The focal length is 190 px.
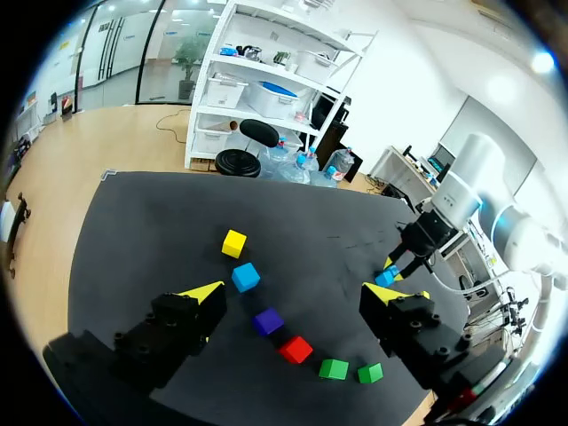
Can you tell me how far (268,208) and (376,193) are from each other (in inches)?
99.34

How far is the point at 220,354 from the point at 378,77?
8.475 ft

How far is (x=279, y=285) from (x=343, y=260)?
0.167 metres

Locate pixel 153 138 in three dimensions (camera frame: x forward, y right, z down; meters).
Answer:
(1.438, -1.476, -0.838)

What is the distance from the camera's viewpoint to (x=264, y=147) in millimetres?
1384

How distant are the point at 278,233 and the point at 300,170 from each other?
3.261 ft

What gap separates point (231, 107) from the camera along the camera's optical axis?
1.159m

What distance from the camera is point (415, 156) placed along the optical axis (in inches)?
101.50

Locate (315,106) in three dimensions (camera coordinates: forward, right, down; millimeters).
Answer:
(1741, 246, -1178)

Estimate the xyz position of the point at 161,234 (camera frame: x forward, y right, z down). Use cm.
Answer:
(25.2, -21.6, 2.9)

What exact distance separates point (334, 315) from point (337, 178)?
1973 mm

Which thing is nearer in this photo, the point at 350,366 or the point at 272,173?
the point at 350,366

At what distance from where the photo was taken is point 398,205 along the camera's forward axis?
77.5cm

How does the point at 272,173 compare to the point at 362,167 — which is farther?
the point at 362,167

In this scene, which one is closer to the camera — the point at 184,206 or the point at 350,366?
the point at 350,366

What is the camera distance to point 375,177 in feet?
9.349

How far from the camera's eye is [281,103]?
3.996 feet

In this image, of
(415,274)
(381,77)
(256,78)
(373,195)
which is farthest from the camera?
(381,77)

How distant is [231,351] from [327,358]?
0.486 ft

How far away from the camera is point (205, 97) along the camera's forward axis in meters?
1.125

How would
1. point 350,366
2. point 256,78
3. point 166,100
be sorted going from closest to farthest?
point 350,366
point 256,78
point 166,100

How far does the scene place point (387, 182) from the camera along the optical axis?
2.956 meters

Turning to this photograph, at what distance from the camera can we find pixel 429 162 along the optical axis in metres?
2.477
